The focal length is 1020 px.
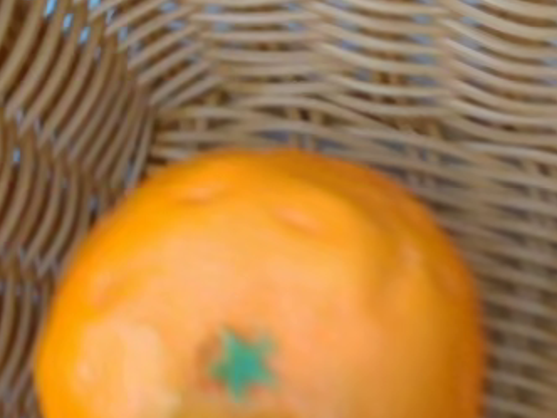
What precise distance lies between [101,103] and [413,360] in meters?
0.087

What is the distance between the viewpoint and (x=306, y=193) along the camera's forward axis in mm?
167

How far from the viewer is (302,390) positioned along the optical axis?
0.153 meters

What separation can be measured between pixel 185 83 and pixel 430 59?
52mm

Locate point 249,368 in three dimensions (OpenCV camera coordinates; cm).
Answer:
(-0.5, 2.4, 15.5)

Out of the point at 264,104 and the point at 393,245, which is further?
the point at 264,104

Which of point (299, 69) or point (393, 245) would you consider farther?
point (299, 69)

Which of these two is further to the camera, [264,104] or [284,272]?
[264,104]

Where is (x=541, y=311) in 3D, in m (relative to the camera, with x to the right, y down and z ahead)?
(0.054, 0.021, 0.207)

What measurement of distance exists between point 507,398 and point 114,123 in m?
0.098

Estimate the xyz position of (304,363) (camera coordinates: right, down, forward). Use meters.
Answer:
(0.004, 0.023, 0.154)

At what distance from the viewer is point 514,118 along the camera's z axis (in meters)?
0.208

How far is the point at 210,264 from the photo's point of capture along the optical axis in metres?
0.161

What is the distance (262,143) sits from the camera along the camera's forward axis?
0.221 m

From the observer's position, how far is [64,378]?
16.4 centimetres

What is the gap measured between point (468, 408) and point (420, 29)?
74mm

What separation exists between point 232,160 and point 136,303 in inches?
1.20

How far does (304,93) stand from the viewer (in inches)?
8.51

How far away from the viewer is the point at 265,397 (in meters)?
0.154

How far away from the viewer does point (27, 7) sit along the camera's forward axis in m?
0.186

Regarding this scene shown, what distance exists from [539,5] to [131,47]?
0.079 m
